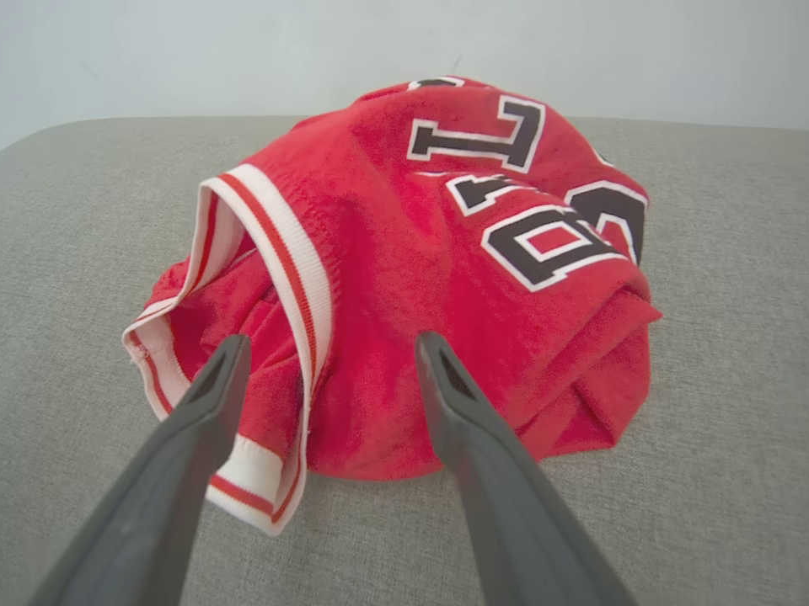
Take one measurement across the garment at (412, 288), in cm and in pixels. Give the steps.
Physical size ≈ 22.6 cm
Edge pixels: (134, 361), (644, 229)
Apparent size = √((644 − 134)² + (361 − 229)²) = 527 px
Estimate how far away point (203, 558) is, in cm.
16.5
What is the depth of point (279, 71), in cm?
55.9
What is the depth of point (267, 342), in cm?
16.5
